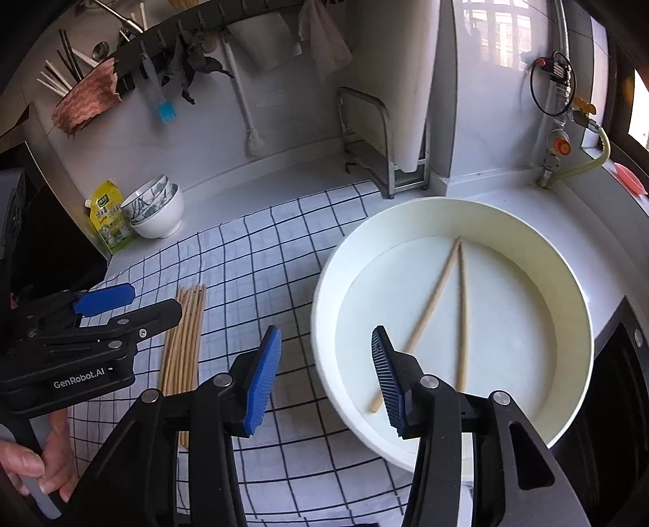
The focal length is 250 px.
the point at <440, 161> depth (millimetres): 346
dist the point at <193, 118> to the point at <440, 161> (millimetres): 477
camera depth of the point at <436, 89> (millimetres): 259
depth of the point at <138, 265> (millimetres): 398
sensor-to-point at <510, 360> distance (millimetres): 192
the point at <331, 445> range from camera (millimetres): 201
distance camera to the point at <193, 118> (millimetres): 382
